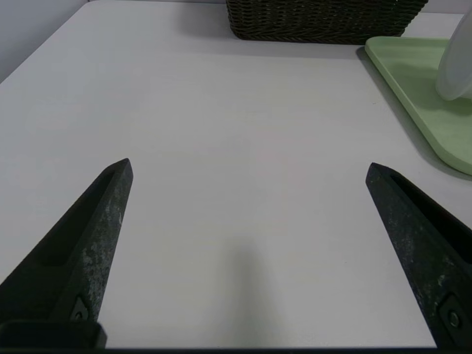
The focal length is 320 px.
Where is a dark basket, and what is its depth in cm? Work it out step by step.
Position in the image: (317, 21)
Edges: (229, 22), (410, 22)
Size in the image = 410 − 229 = 181 px
Actual size ≈ 23.5 cm
Depth = focal length × actual size ÷ size in the image = 320 × 23.5 ÷ 181 = 41.5 cm
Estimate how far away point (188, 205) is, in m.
0.224
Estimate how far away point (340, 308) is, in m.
0.174
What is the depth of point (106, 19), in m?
0.482
